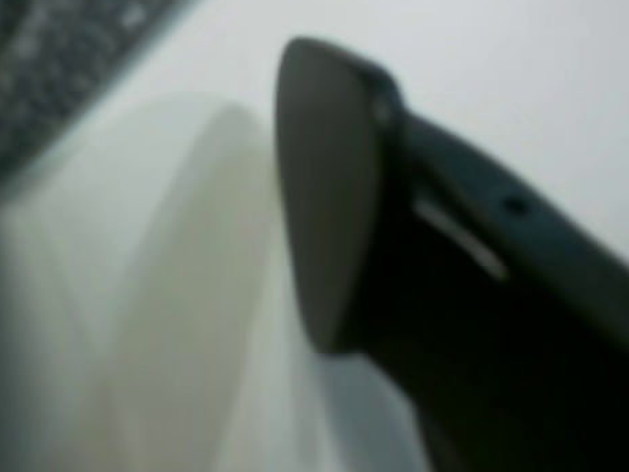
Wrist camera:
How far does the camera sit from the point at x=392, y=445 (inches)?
5 in.
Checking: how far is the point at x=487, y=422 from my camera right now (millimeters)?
80 mm.
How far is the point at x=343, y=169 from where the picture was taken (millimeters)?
89 mm.
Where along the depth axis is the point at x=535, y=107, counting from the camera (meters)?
0.13 m.
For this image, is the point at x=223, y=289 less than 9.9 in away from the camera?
Yes.
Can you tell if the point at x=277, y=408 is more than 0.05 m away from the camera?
Yes.
